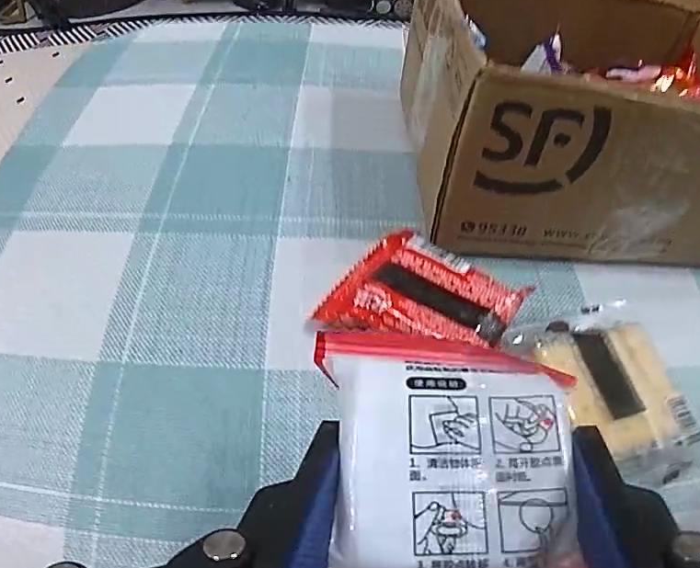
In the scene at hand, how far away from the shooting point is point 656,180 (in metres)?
0.279

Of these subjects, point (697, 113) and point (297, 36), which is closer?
point (697, 113)

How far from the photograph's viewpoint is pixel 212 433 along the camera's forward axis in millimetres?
251

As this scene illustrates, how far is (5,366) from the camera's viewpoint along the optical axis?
26.5 cm

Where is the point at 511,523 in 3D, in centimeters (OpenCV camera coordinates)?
(3.1, 4.8, 10.2)

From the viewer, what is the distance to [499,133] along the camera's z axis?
265mm

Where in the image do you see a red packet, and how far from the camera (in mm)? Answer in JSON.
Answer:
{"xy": [421, 294], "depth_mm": 278}

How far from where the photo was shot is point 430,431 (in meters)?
0.114

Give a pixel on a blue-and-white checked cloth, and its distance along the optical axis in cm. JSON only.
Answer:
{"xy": [154, 230], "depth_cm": 33.5}

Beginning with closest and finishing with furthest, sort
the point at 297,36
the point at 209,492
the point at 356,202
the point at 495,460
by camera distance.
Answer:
1. the point at 495,460
2. the point at 209,492
3. the point at 356,202
4. the point at 297,36

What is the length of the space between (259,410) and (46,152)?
281mm

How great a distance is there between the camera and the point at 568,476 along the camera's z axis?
10.6cm

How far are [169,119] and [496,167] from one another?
265mm

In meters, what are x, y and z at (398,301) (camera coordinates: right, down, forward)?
(0.024, 0.008, 0.278)

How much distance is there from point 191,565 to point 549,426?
0.077m

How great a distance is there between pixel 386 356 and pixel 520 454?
0.120ft

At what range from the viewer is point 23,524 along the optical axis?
0.212m

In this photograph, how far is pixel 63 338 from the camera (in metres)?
0.279

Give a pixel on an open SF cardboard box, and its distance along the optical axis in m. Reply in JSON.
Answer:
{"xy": [614, 156], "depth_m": 0.269}

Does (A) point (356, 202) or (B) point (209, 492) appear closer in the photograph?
(B) point (209, 492)
